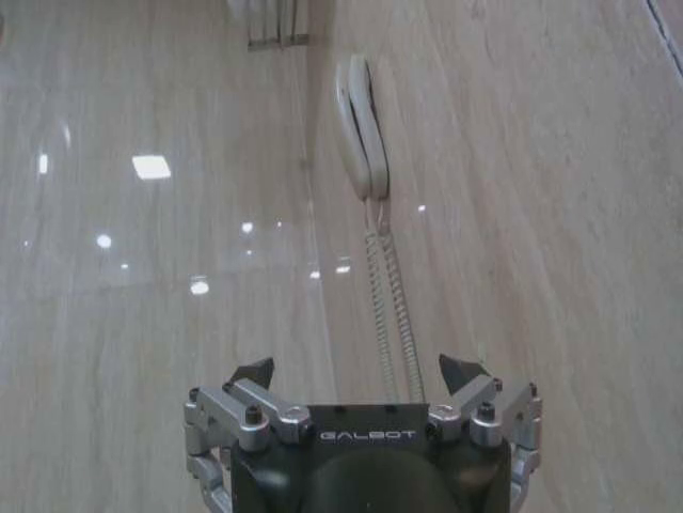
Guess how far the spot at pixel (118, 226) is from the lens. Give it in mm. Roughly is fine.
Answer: About 1027mm
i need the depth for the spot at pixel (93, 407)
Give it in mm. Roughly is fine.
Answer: About 956mm
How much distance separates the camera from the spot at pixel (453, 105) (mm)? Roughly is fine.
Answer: About 353mm
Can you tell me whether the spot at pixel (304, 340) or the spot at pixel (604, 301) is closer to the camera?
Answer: The spot at pixel (604, 301)
